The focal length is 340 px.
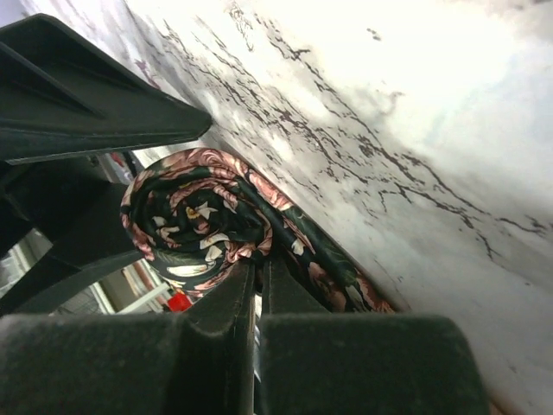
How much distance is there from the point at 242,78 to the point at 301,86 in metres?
0.03

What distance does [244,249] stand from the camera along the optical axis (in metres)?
0.12

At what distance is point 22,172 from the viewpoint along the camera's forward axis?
16.4 cm

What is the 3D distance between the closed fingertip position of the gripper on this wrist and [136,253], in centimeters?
7.6

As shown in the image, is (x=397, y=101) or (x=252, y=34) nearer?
(x=397, y=101)

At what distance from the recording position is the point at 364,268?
101 mm

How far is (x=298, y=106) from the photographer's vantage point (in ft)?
0.27

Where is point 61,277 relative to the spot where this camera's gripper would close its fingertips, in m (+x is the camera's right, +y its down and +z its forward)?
(-0.102, 0.015, 0.019)

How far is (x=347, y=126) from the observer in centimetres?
7.2

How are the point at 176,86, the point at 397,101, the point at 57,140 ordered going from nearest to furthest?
the point at 397,101 < the point at 57,140 < the point at 176,86

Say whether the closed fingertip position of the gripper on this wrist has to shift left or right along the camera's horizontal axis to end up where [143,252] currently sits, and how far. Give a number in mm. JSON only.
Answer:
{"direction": "left", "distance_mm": 44}

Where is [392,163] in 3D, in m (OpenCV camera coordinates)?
(0.023, -0.009, 0.067)

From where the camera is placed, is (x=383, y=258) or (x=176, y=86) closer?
(x=383, y=258)

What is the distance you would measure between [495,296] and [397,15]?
5.4cm

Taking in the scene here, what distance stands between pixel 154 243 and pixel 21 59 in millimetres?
77

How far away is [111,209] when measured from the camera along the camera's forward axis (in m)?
0.20

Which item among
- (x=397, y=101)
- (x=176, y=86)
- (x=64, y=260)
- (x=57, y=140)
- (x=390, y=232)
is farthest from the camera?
(x=64, y=260)

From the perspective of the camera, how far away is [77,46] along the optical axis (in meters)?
0.13

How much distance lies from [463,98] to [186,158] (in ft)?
0.35

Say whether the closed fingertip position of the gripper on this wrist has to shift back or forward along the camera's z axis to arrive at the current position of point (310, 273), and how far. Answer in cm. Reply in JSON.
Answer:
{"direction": "back", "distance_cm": 3.5}

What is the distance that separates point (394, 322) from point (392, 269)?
0.06 metres

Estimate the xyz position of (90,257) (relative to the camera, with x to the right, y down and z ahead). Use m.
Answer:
(-0.097, 0.025, 0.173)

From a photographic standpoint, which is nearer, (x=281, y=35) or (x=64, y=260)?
(x=281, y=35)

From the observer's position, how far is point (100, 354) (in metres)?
0.03

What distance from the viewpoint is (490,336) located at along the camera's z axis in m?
0.07

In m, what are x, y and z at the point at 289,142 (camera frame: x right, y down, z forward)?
(0.003, -0.019, 0.096)

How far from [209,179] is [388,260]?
0.08 metres
